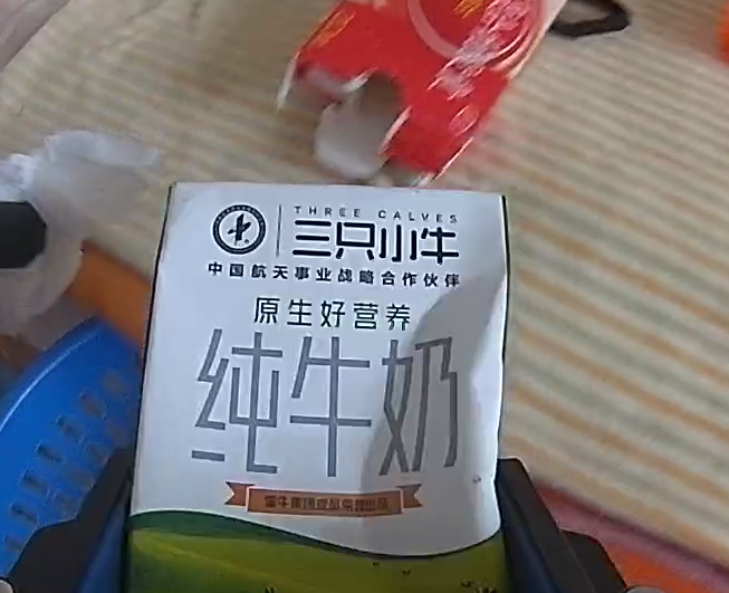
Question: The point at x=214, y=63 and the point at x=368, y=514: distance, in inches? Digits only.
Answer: 10.0

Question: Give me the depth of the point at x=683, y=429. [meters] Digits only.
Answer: 0.201

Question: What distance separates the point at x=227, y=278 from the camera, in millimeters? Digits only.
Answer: 110

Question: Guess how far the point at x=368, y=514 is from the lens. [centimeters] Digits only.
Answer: 10.0

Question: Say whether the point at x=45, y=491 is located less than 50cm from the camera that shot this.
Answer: Yes

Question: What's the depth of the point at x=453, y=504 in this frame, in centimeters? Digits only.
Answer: 10.1

